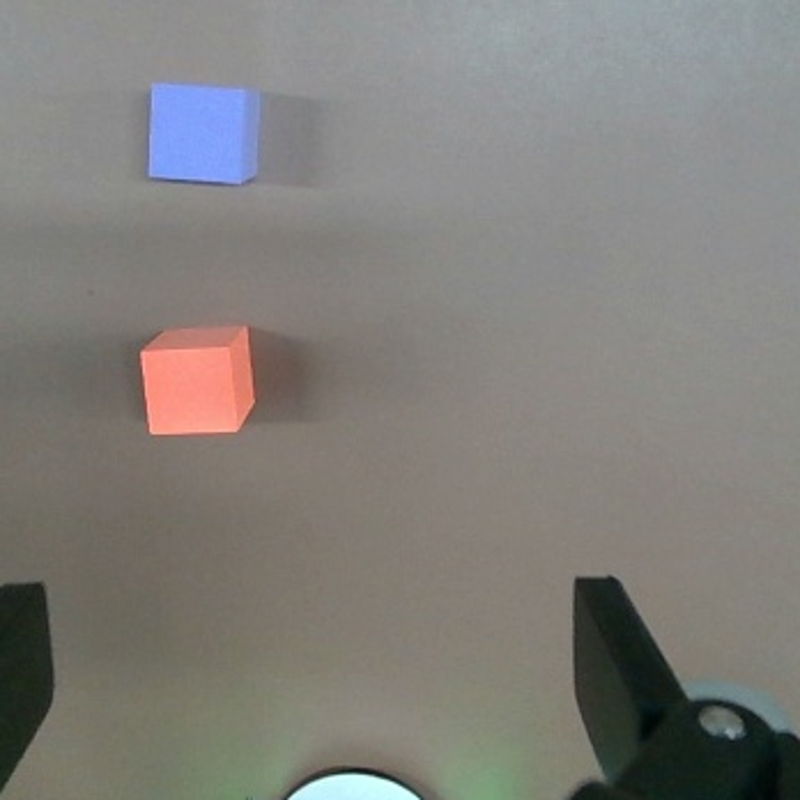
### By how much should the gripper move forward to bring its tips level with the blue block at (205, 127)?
~42.4 cm.

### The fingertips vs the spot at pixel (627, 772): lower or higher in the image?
Higher.

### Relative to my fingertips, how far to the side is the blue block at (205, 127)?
9.2 cm to the left.

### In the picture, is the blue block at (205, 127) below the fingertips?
No.

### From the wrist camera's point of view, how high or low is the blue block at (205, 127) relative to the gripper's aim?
10.3 cm up.

